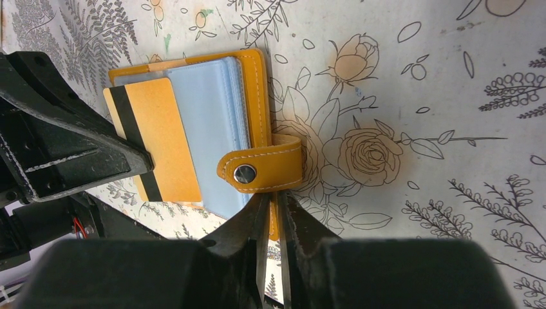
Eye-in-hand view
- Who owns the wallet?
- The photo can't tell who owns it.
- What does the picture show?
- A tan wallet-like holder with a snap strap and cards or papers in it lies on a floral-patterned cloth, with dark gripper parts at the left and bottom.
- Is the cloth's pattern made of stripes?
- No, the cloth has a pattern of flowers and leaves.
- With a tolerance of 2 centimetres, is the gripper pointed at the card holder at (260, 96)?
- no
